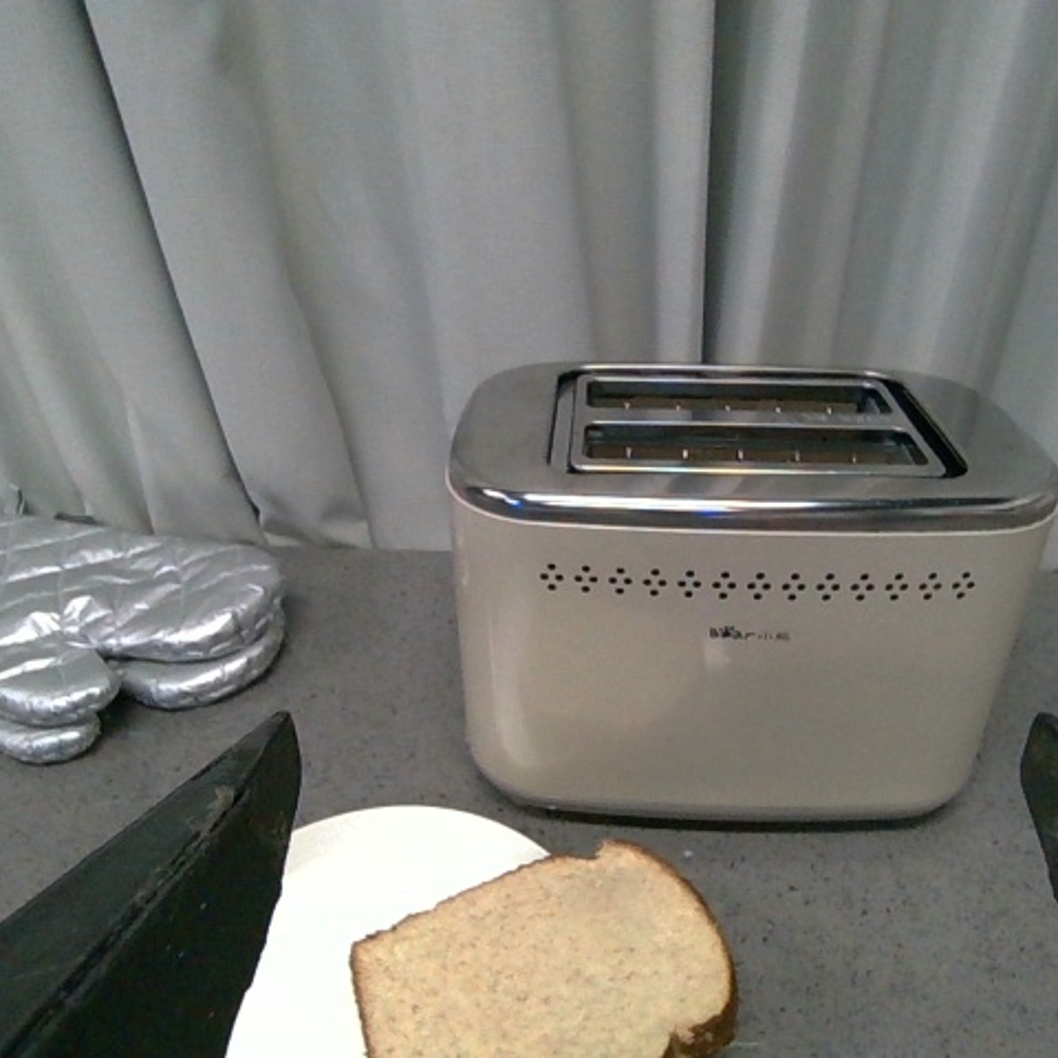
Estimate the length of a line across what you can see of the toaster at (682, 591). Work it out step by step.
True span ≈ 23.4 cm
Edges: (456, 586), (1025, 600)
Apparent span = √((1025 - 456)² + (600 - 586)²) = 569 px
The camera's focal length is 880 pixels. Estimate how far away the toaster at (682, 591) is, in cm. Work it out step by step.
Depth = focal length × true span / apparent span = 880 × 23.4 / 569 = 36.2 cm
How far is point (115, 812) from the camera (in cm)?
43.3
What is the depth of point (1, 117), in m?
0.488
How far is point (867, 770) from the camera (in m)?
0.397
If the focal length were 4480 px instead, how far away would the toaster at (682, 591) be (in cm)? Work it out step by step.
Depth = focal length × true span / apparent span = 4480 × 23.4 / 569 = 184.2 cm
